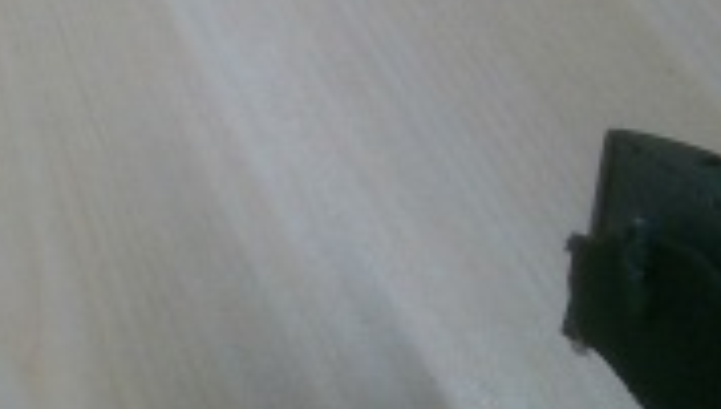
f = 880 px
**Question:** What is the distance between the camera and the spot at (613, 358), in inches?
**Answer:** approximately 4.0 in

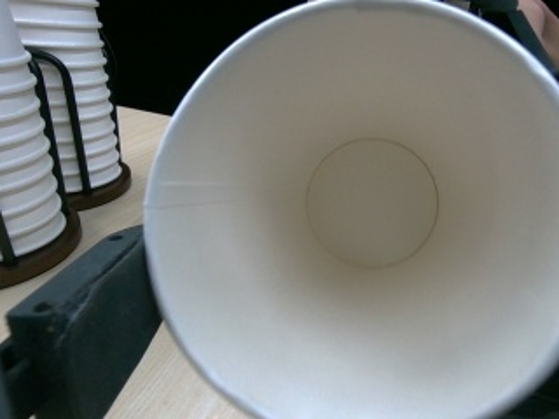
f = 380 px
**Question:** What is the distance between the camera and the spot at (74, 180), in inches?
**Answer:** approximately 13.1 in

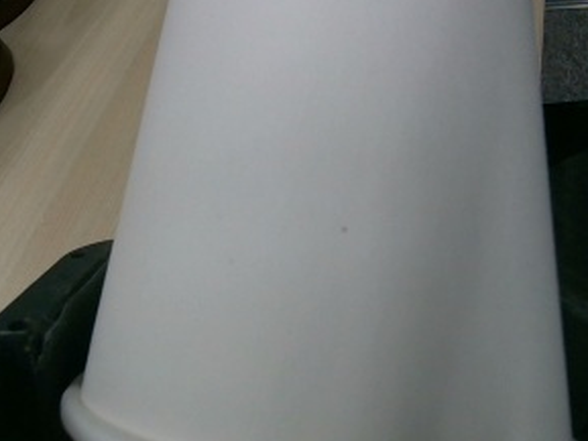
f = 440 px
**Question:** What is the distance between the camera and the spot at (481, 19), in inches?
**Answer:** approximately 2.5 in

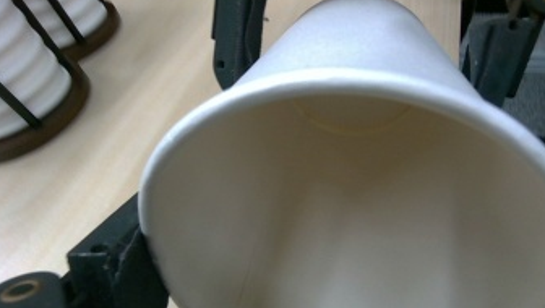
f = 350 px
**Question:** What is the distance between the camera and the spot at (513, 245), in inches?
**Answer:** approximately 2.4 in

